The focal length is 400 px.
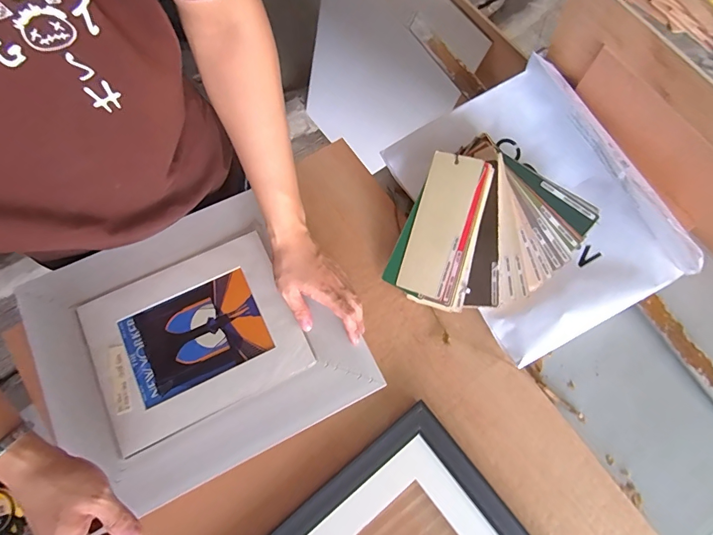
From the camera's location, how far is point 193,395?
0.50 meters

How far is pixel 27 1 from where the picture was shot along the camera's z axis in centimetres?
19.9

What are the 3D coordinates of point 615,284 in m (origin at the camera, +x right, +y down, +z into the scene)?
(0.360, 0.024, 0.557)

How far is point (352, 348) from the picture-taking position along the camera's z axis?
0.53 meters

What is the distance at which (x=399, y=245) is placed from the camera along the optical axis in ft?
1.95

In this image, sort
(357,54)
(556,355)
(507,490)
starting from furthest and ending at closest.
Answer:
(357,54)
(556,355)
(507,490)

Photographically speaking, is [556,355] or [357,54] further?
[357,54]

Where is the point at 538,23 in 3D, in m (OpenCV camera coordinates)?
(0.761, -1.019, 1.671)

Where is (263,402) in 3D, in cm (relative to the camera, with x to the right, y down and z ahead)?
(-11.8, 17.0, 50.6)

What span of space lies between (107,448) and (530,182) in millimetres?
650

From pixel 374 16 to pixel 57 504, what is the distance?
1127 mm

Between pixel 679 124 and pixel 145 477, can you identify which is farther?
pixel 679 124

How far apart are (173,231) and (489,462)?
0.54 metres

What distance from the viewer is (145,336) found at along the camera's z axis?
519mm

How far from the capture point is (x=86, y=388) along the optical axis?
498mm

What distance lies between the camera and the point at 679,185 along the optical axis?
60.9 cm

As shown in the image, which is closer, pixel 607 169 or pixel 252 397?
pixel 252 397

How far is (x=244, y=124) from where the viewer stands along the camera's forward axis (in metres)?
0.40

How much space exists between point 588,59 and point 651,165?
0.19 meters

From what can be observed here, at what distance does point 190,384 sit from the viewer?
50.8 cm

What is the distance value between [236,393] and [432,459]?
26.8cm

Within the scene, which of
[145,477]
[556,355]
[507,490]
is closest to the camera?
[145,477]

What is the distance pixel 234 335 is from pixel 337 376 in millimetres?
145
